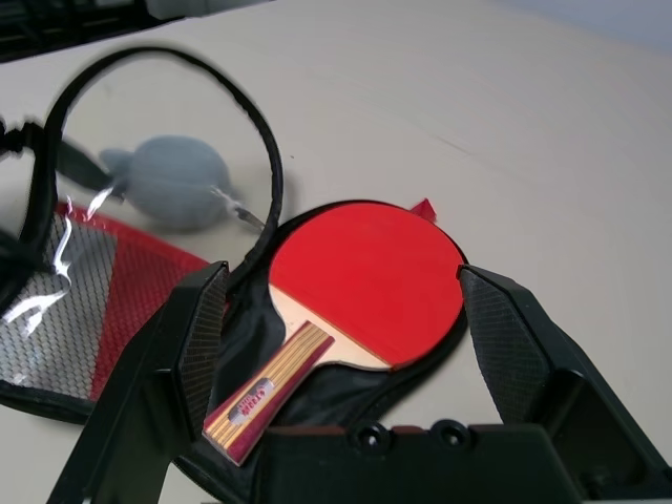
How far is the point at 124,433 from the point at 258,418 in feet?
0.661

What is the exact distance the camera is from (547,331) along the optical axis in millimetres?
91

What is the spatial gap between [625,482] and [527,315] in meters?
0.036

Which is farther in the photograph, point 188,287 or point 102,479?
point 188,287

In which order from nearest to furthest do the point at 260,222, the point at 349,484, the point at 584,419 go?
1. the point at 349,484
2. the point at 584,419
3. the point at 260,222

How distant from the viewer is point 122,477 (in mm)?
67

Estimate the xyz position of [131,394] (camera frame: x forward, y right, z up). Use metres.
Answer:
(0.074, -0.036, -0.026)

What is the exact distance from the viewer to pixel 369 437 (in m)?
0.061

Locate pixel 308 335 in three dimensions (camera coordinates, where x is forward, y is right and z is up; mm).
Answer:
(289, -15, -59)

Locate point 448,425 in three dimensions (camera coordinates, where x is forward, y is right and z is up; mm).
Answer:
(63, 18, -27)

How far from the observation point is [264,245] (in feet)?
1.107

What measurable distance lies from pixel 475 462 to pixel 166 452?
6.4cm

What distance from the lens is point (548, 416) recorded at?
0.288ft

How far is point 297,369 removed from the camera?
27.5 cm

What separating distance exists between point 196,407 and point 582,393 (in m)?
0.081

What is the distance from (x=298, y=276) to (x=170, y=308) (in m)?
0.221

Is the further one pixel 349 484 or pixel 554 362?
pixel 554 362

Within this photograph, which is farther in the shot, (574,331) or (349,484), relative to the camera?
(574,331)

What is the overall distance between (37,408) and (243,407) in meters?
0.129

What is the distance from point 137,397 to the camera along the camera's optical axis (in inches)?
2.89

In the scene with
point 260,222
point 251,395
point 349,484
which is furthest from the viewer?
point 260,222

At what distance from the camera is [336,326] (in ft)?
0.965

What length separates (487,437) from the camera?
0.203ft
